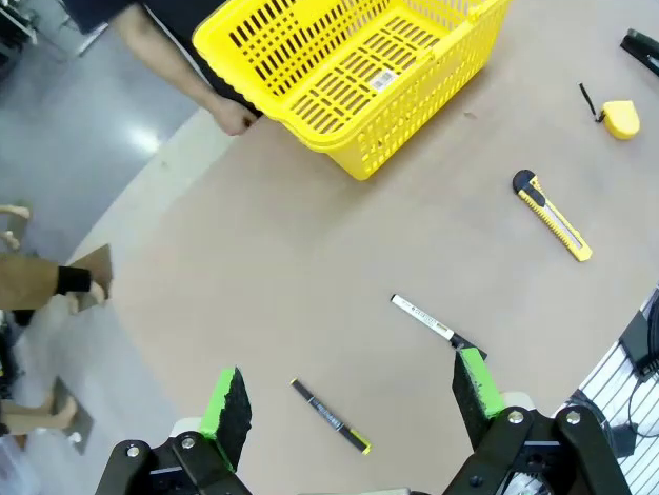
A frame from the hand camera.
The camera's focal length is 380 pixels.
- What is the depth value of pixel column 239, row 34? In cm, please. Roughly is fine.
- I'd say 42 cm.
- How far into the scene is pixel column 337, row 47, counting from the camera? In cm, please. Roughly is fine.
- Estimated at 54 cm.
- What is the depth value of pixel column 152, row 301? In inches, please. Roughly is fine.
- Pixel column 152, row 301 sits about 22 in away.
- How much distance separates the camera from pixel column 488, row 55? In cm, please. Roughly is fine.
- Around 46 cm.
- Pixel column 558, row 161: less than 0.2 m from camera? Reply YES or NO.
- NO
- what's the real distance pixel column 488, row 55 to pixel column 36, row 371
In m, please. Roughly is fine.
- 2.59 m
